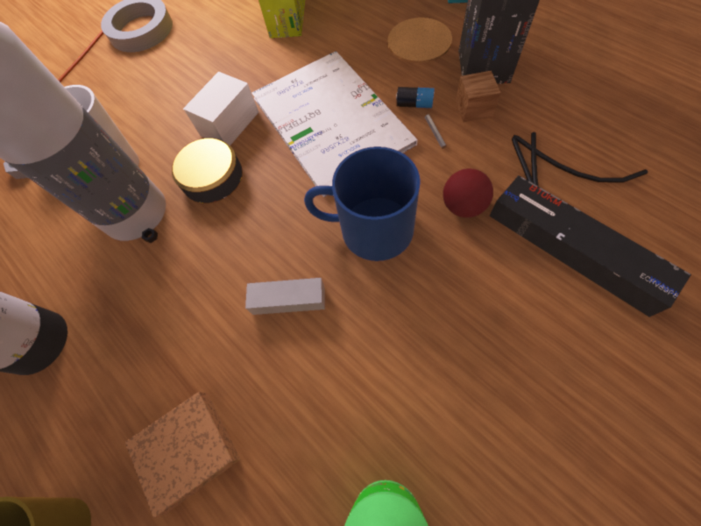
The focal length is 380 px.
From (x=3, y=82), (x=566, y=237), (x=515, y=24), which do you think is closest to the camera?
(x=3, y=82)

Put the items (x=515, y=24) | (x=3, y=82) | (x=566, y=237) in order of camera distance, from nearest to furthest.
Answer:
(x=3, y=82) < (x=566, y=237) < (x=515, y=24)

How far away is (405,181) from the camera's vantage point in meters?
0.427

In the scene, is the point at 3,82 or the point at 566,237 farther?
the point at 566,237

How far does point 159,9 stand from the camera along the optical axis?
65.6 centimetres

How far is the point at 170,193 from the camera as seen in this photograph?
524 mm

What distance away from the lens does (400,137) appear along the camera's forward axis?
20.27 inches

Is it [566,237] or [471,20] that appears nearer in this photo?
[566,237]

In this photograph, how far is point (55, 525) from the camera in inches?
12.77

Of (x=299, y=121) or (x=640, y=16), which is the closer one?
(x=299, y=121)

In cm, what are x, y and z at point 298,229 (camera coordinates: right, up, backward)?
(-6.6, 4.2, -48.3)

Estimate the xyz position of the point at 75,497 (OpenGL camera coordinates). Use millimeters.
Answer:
(-272, -232, -380)

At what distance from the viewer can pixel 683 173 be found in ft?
1.539

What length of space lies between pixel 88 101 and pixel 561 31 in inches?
26.59

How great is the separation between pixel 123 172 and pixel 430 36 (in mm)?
485

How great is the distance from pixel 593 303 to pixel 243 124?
0.502 meters

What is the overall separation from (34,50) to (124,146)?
37.3cm

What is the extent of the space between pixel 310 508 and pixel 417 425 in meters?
0.126

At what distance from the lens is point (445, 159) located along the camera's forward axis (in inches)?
19.99

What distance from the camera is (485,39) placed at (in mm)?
492

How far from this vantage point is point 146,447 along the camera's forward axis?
1.219ft

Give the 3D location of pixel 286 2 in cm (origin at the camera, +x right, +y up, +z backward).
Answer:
(-9.8, 39.5, -58.2)

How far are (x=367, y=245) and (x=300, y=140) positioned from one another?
20.3 centimetres
